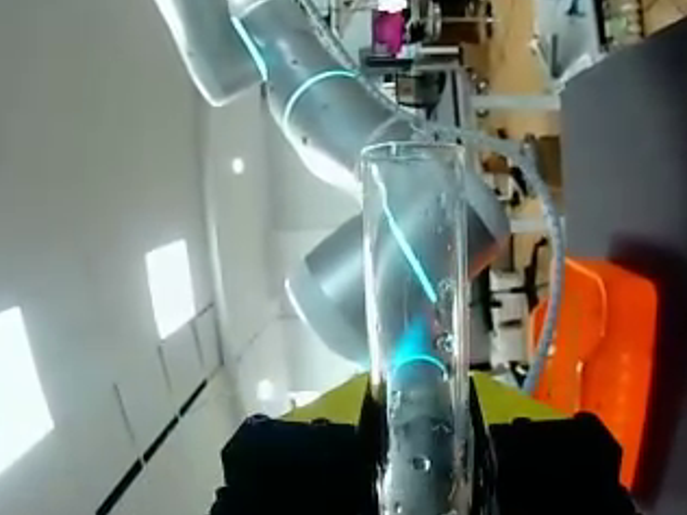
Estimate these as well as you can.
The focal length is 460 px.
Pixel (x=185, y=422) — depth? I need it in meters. 3.13 metres.
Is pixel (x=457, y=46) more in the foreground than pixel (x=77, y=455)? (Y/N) N.
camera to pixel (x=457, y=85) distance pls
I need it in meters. 1.69 metres.
